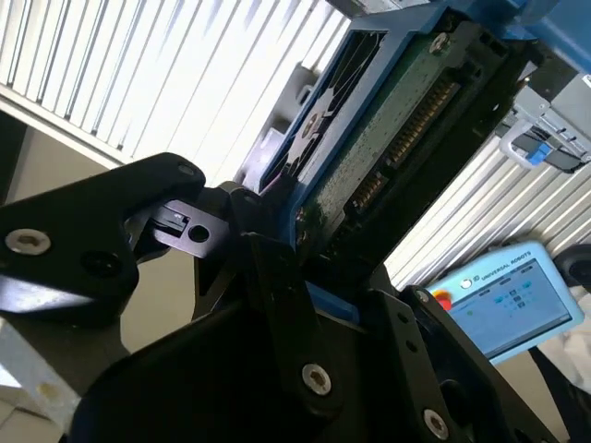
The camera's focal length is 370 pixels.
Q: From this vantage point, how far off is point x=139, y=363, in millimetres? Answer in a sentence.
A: It's roughly 62 mm from the lens.
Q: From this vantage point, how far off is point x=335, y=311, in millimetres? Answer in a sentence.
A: It's roughly 109 mm from the lens.
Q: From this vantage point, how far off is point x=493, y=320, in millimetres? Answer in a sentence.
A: It's roughly 617 mm from the lens.
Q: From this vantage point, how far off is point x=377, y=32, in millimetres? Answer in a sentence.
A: It's roughly 143 mm from the lens.
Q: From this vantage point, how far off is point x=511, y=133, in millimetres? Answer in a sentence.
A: It's roughly 363 mm from the lens.
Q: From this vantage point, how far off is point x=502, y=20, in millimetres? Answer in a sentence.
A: It's roughly 91 mm from the lens.
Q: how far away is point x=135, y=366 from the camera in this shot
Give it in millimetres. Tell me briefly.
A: Depth: 61 mm.
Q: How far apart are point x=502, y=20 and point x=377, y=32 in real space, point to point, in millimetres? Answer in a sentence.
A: That's roughly 60 mm.
